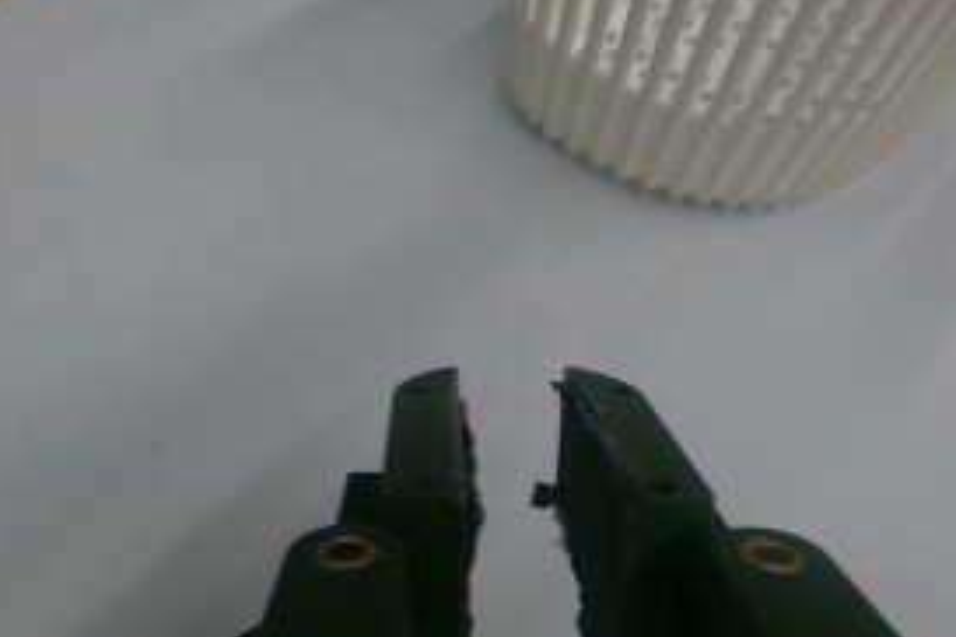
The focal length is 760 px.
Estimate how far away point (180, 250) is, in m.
0.187
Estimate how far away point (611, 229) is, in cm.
19.9
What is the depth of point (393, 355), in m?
0.176
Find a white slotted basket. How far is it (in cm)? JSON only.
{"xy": [737, 78], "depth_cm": 16.4}
